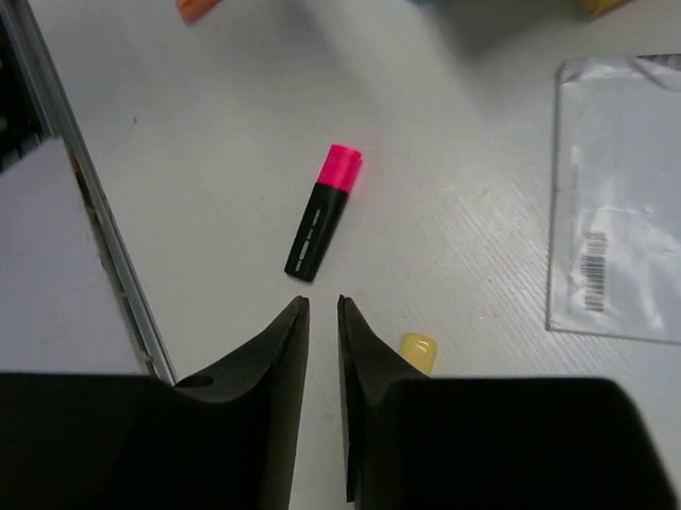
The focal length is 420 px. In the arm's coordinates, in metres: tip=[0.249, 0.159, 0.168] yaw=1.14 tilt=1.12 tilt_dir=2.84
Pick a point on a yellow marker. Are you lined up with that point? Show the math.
Yellow marker: at (419, 349)
Where the gripper would land, going straight down: (391, 330)
Error right in the image ≈ 0.020 m
Error up in the image ≈ -0.013 m
Image right, in the arm's axes = (cos(yaw), sin(yaw)) = (cos(1.14), sin(1.14)) = (0.418, 0.909)
Image up, in the arm's axes = (-sin(yaw), cos(yaw)) = (-0.909, 0.418)
Move = error right × image right + error up × image up = 0.020 × (0.418, 0.909) + (-0.013) × (-0.909, 0.418) = (0.020, 0.013) m
Goal = tip + move = (0.249, 0.159) + (0.020, 0.013) = (0.269, 0.172) m
Distance to move = √(0.020² + 0.013²) = 0.024 m
Lined up (within 0.02 m)? 0.024 ≥ 0.02, so no
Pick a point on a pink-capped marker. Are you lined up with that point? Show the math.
Pink-capped marker: at (325, 209)
Where the gripper would land, going straight down: (391, 330)
Error right in the image ≈ -0.045 m
Error up in the image ≈ 0.088 m
Image right, in the arm's axes = (cos(yaw), sin(yaw)) = (cos(1.14), sin(1.14)) = (0.418, 0.909)
Image up, in the arm's axes = (-sin(yaw), cos(yaw)) = (-0.909, 0.418)
Move = error right × image right + error up × image up = -0.045 × (0.418, 0.909) + 0.088 × (-0.909, 0.418) = (-0.099, -0.004) m
Goal = tip + move = (0.249, 0.159) + (-0.099, -0.004) = (0.150, 0.155) m
Distance to move = √((-0.099)² + (-0.004)²) = 0.099 m
Lined up (within 0.02 m)? 0.099 ≥ 0.02, so no
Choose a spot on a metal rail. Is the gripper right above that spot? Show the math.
Metal rail: at (96, 213)
Where the gripper would land, going straight down: (391, 330)
Error right in the image ≈ -0.280 m
Error up in the image ≈ 0.113 m
Image right, in the arm's axes = (cos(yaw), sin(yaw)) = (cos(1.14), sin(1.14)) = (0.418, 0.909)
Image up, in the arm's axes = (-sin(yaw), cos(yaw)) = (-0.909, 0.418)
Move = error right × image right + error up × image up = -0.280 × (0.418, 0.909) + 0.113 × (-0.909, 0.418) = (-0.220, -0.207) m
Goal = tip + move = (0.249, 0.159) + (-0.220, -0.207) = (0.029, -0.048) m
Distance to move = √((-0.220)² + (-0.207)²) = 0.302 m
Lined up (within 0.02 m)? 0.302 ≥ 0.02, so no
